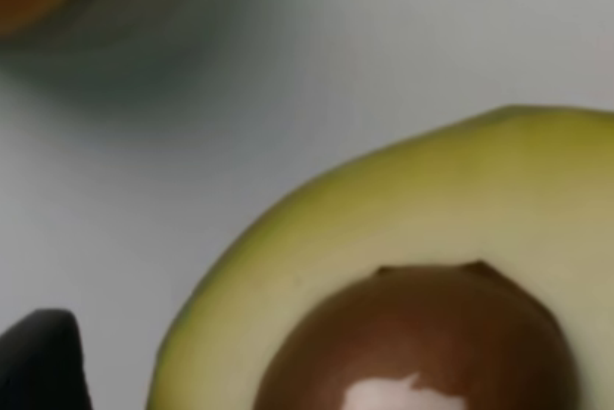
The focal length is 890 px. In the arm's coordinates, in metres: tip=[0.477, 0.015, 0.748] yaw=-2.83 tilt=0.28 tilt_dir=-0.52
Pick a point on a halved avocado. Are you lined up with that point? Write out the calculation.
Halved avocado: pixel (501, 283)
Going straight down, the gripper lands at: (404, 331)
Gap right in the picture ~ 0.013 m
Gap up in the picture ~ 0.013 m
Picture right, in the arm's axes = (cos(yaw), sin(yaw)) = (cos(-2.83), sin(-2.83)) = (-0.952, -0.307)
Picture up, in the arm's axes = (-sin(yaw), cos(yaw)) = (0.307, -0.952)
Move = gap right * picture right + gap up * picture up = 0.013 * (-0.952, -0.307) + 0.013 * (0.307, -0.952) = (-0.008, -0.016) m
Target = tip + move = (0.477, 0.015) + (-0.008, -0.016) = (0.469, -0.001) m
Length of the move = sqrt((-0.008)**2 + (-0.016)**2) = 0.018 m
Lined up (within 0.02 m)? 0.018 < 0.02, so yes
